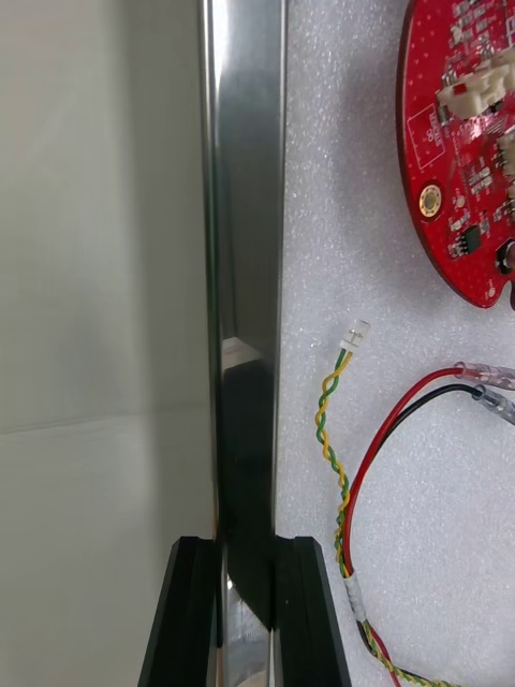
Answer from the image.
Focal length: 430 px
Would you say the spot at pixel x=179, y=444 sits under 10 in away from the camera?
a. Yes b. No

a.

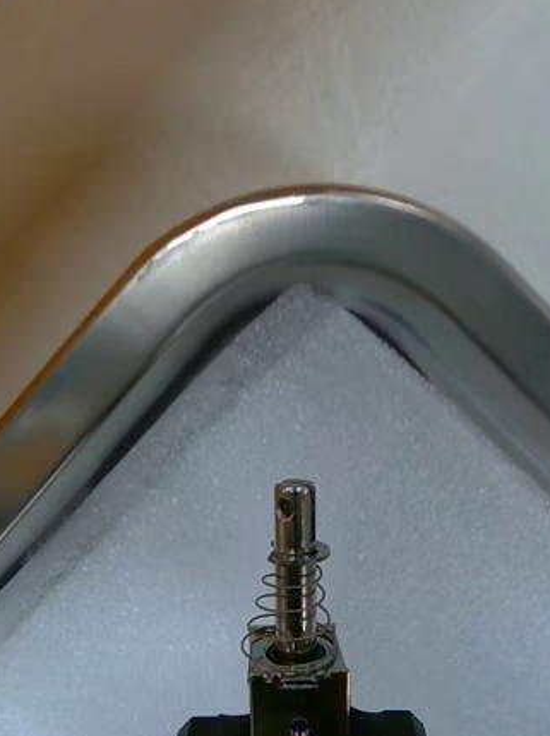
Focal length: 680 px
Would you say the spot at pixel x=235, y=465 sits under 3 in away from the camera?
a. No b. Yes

a.

